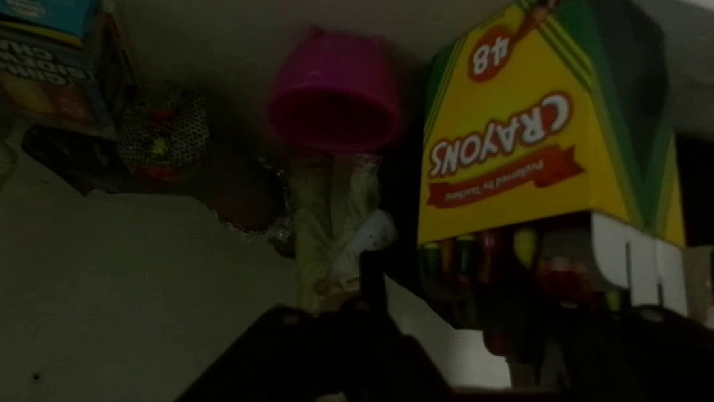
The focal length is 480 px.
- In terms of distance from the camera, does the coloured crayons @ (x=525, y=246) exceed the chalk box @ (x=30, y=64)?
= Nope.
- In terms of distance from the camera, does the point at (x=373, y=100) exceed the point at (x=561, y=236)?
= Yep.
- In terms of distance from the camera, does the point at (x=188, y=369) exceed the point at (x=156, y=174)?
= Yep.
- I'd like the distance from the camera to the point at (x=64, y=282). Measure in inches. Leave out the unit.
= 16.9
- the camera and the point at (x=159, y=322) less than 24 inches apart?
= Yep.
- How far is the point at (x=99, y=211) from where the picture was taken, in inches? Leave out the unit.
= 17.8
